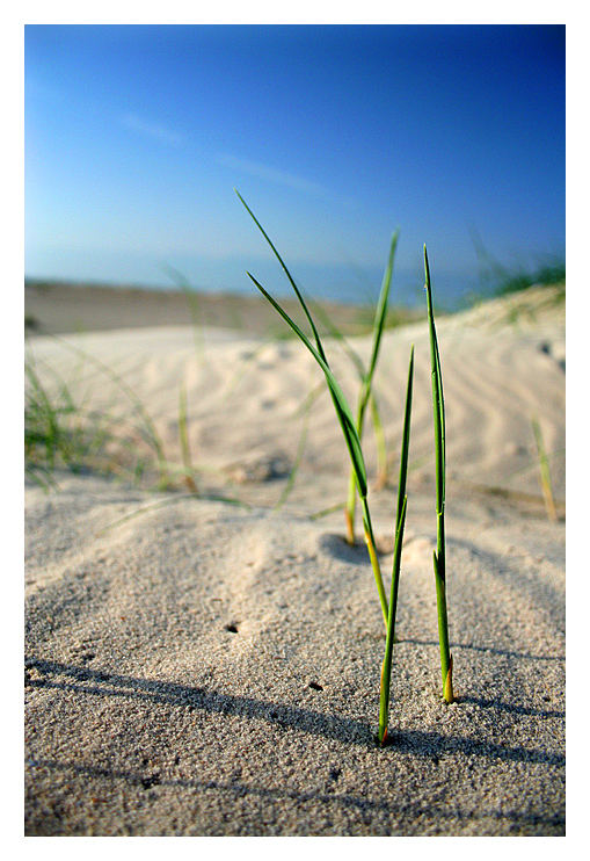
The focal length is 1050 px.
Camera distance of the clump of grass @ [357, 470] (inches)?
17.6 inches
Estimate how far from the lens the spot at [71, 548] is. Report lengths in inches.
25.0 inches
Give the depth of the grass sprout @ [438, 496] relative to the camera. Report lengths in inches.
17.4 inches
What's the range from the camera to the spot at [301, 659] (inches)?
20.2 inches
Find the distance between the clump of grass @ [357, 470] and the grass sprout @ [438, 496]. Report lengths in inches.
1.4 inches
